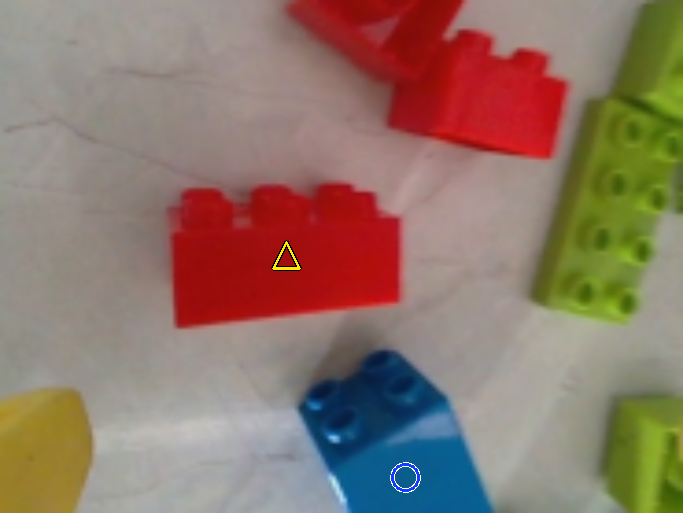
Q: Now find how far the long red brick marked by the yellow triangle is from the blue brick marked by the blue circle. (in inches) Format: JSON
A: {"value_in": 2.3}
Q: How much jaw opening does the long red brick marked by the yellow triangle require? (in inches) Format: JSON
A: {"value_in": 1.1}
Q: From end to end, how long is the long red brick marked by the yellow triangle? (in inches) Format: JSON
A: {"value_in": 1.8}
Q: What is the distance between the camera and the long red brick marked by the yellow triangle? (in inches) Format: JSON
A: {"value_in": 4.9}
